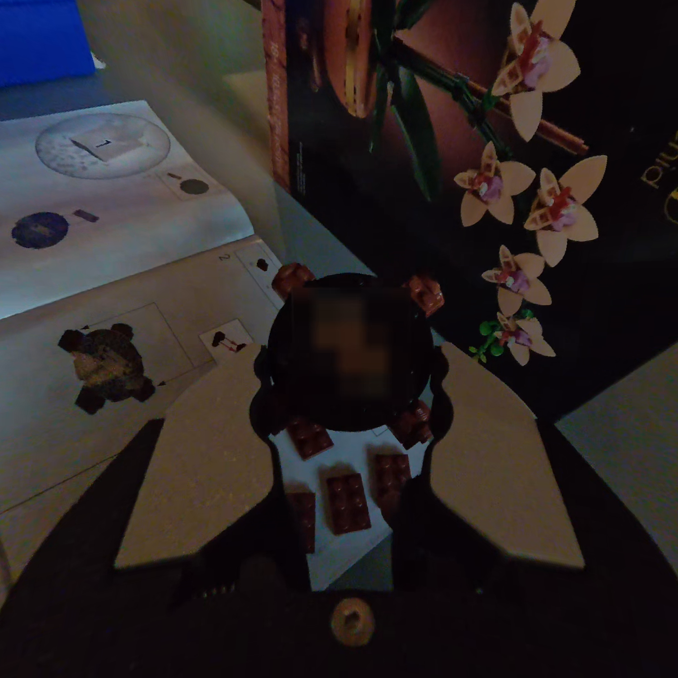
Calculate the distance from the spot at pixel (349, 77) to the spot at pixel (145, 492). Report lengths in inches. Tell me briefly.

Roughly 7.9 inches.

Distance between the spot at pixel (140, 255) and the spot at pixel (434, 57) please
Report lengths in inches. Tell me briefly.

Best guess: 7.2 inches.

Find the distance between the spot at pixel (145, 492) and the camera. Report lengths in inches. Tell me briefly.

Approximately 2.8 inches.

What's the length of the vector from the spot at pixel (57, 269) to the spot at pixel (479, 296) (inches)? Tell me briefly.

Looks like 8.9 inches.

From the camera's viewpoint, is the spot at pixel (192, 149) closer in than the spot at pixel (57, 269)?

No.

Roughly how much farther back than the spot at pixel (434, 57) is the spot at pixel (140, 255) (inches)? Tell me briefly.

3.1 inches farther.

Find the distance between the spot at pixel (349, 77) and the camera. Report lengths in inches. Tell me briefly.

Its depth is about 7.4 inches.

